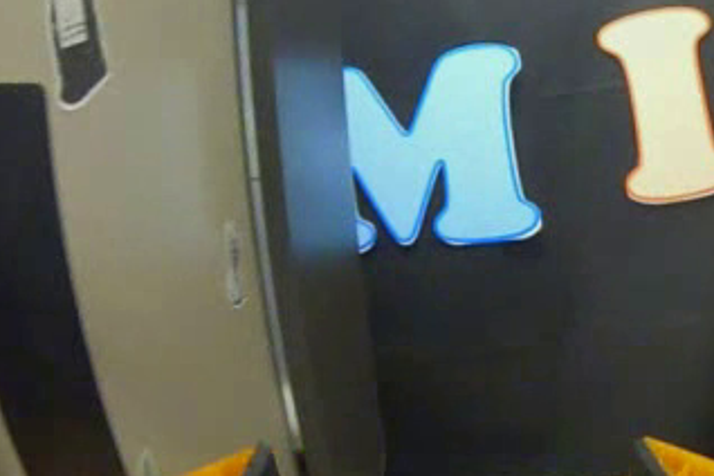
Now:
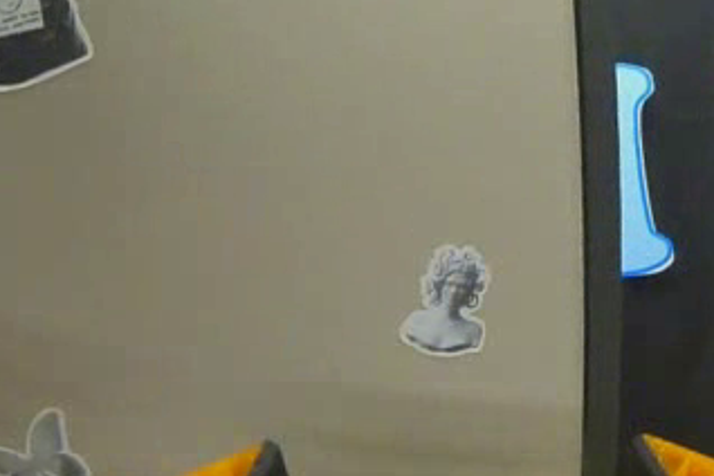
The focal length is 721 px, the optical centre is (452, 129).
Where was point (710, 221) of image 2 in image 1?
[579, 190]
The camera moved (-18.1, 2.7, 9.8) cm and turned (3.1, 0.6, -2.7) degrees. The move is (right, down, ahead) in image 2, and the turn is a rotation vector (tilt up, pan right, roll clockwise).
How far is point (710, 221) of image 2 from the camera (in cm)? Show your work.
Same point in image 1: (579, 190)
Lens distortion: too large to triangulate
Depth ~ 92.8 cm
